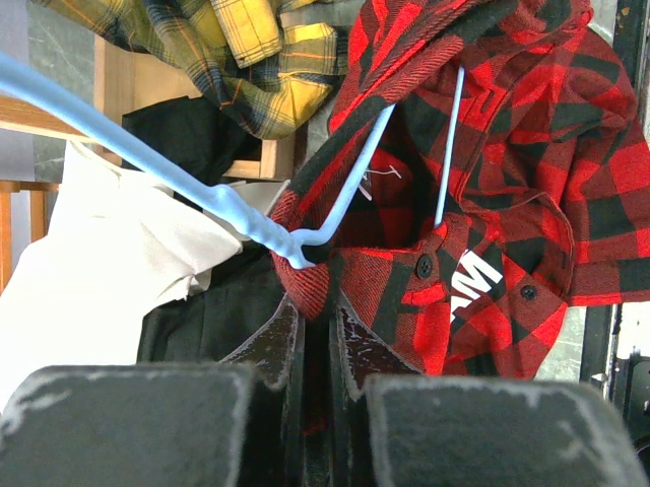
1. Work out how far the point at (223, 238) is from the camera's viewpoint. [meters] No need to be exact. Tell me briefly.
Seen from the camera, the point at (223, 238) lies at a depth of 0.35 m.
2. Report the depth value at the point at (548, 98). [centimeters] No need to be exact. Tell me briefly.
The point at (548, 98) is at a depth of 32 cm.
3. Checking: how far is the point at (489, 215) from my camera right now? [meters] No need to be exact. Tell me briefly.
Seen from the camera, the point at (489, 215) lies at a depth of 0.35 m.
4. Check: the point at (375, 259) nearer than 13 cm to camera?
no
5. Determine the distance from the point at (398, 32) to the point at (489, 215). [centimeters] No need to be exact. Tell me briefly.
Measured point to point, the point at (398, 32) and the point at (489, 215) are 24 cm apart.
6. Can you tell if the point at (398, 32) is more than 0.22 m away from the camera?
no
